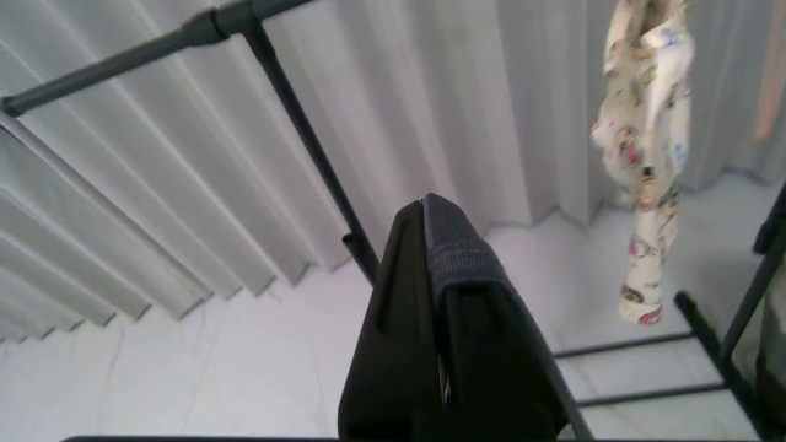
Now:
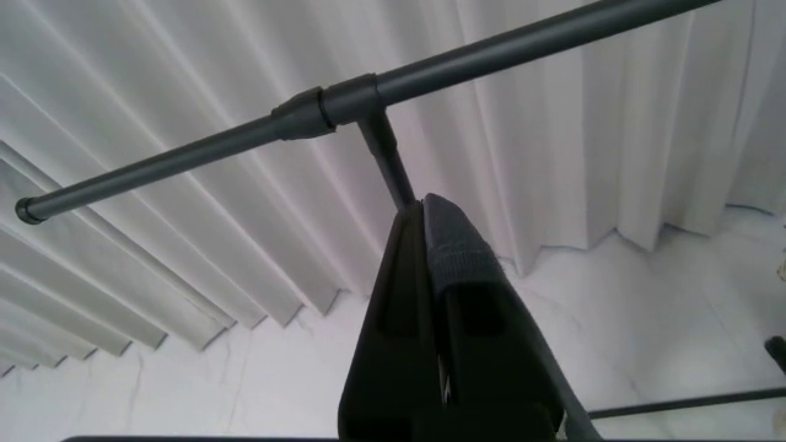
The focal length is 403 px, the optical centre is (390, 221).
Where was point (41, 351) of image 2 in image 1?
[30, 323]
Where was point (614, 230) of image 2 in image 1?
[556, 207]
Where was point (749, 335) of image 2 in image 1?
[664, 293]
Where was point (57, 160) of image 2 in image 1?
[54, 124]
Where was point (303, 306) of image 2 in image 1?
[275, 277]
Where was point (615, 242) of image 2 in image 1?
[558, 218]
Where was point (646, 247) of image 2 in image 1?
[583, 222]
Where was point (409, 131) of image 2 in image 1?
[360, 106]
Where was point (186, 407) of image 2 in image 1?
[160, 369]
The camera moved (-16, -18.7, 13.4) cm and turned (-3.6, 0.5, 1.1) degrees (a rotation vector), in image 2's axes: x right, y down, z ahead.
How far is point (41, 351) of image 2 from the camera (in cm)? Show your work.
In image 1: (30, 323)
Lens distortion: small
With the camera's turn undone = (30, 323) rotated by (3.6, -0.5, -1.1) degrees = (31, 304)
Shift in y = 304 - 351 = -47 px
Pixels from centre = 304 - 221 = 83 px
Depth = (focal length × move down - pixels from centre × move ahead) / shift = (403 × (-18.7) - 83 × 13.4) / (-47) = (-7536.1 - 1112.2) / (-47) = -8648.3 / (-47) = 184.0 cm
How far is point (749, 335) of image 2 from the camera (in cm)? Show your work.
In image 1: (664, 293)
Lens distortion: small
With the camera's turn undone = (664, 293) rotated by (3.6, -0.5, -1.1) degrees = (658, 262)
Shift in x = 658 - 749 = -91 px
Pixels from centre = 658 - 390 = 268 px
Depth = (focal length × move right - pixels from centre × move ahead) / shift = (403 × (-16) - 268 × 13.4) / (-91) = (-6448 - 3591.2) / (-91) = -10039.2 / (-91) = 110.3 cm
